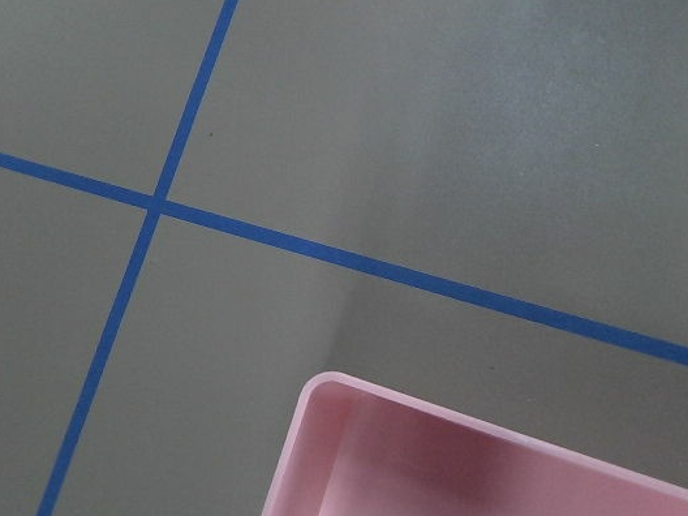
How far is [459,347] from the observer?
0.363 meters

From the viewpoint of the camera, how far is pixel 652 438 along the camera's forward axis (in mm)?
336

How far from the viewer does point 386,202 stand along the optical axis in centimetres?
38.6

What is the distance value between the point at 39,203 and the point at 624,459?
416mm

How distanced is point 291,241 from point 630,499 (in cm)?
24.7

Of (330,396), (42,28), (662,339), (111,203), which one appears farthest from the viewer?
(42,28)

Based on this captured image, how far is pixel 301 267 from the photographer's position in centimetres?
38.9

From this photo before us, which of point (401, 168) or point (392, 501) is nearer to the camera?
point (392, 501)

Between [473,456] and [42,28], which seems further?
[42,28]

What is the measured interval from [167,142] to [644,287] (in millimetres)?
321

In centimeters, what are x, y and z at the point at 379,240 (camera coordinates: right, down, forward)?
(2.3, -1.1, 38.3)

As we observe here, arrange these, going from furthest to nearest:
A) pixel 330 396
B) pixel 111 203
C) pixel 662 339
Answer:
pixel 111 203 > pixel 662 339 > pixel 330 396

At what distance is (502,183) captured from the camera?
1.232ft

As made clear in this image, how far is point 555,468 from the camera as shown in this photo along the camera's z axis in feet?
1.112

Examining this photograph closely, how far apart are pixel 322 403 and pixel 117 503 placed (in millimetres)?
186

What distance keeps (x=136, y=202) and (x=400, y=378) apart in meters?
0.217

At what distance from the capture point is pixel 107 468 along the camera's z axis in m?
0.389

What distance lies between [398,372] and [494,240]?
0.328 ft

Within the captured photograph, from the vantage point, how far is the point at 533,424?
34.8 cm

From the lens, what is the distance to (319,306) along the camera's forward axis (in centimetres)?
38.2

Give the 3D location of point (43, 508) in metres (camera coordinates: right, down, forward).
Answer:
(-0.197, 0.165, 0.391)

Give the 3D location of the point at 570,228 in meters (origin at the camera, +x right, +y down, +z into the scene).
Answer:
(0.136, -0.018, 0.364)

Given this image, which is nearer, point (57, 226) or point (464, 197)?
point (464, 197)
